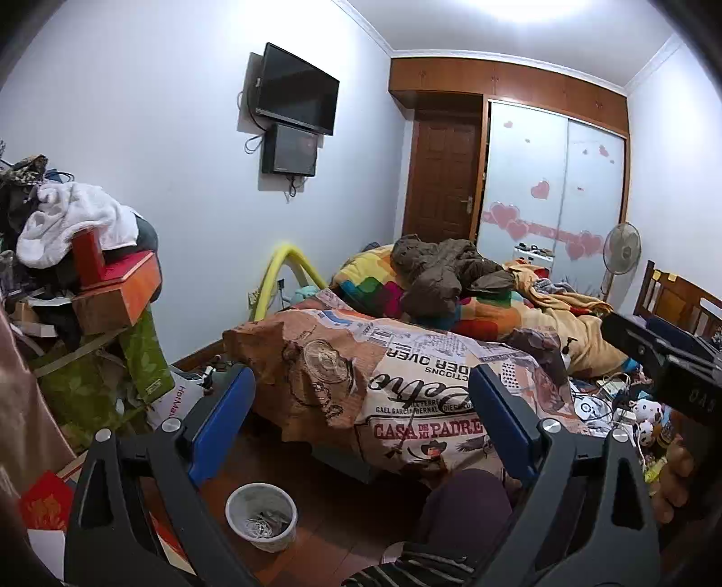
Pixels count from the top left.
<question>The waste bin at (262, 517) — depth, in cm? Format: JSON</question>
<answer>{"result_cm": 59.7}</answer>
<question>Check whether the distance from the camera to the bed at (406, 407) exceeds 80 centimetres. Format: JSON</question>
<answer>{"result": false}</answer>
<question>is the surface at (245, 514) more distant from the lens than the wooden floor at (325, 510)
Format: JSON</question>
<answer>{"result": false}</answer>
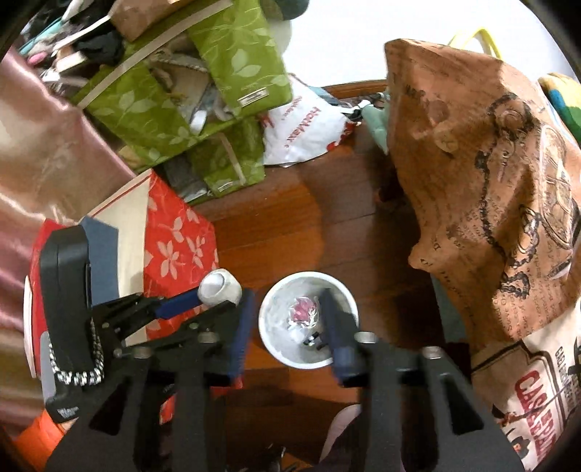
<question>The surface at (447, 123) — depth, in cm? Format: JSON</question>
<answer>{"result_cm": 21.1}</answer>
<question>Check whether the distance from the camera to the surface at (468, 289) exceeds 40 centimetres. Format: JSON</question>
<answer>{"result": false}</answer>
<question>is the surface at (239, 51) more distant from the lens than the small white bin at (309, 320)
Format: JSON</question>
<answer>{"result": false}</answer>
